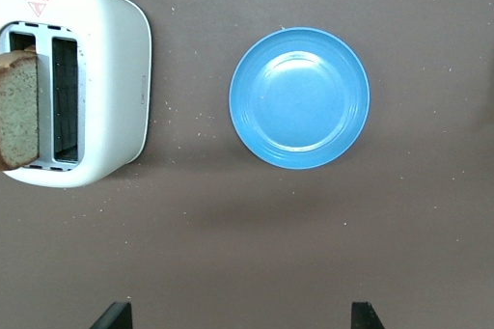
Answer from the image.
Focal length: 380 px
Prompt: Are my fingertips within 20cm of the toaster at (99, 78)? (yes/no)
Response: no

